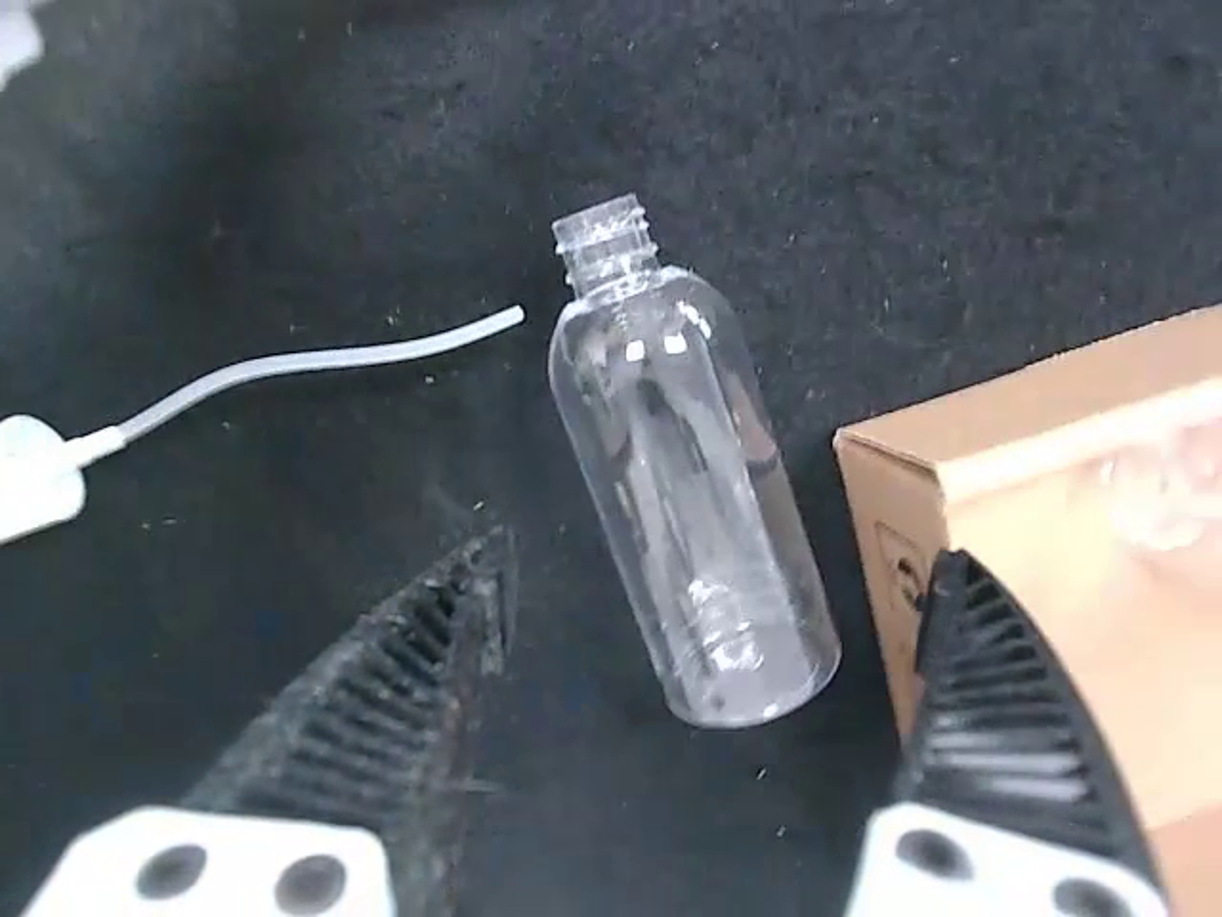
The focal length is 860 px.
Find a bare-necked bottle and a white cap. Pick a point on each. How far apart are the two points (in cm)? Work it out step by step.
Bare-necked bottle: at (688, 518), depth ≈ 18.5 cm
White cap: at (35, 476), depth ≈ 19.2 cm
Offset in the image plane ≈ 14.4 cm
Depth offset = 19.2 − 18.5 = 0.7 cm
Straight-line distance = √(offset in the image plane² + depth offset²) = √(14.4² + 0.7²) = 14.4 cm
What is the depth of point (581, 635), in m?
0.220
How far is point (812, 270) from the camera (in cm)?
20.8
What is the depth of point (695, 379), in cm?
18.2
